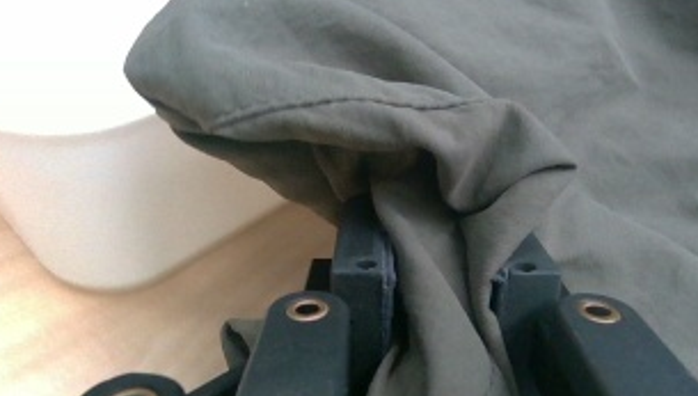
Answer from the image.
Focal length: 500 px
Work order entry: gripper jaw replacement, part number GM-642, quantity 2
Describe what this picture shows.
A black robotic gripper is holding a bunched piece of dark grey fabric above a light wood-coloured surface, with a pale, rounded object off to the left.
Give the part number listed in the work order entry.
The part number listed is GM-642.
Find the distance between the spot at <40, 250> and the camera. Use inches. Round it.
8in
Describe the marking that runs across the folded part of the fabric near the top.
A thin, curved stitched seam
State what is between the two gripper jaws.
A fold of grey fabric is between the two gripper jaws.
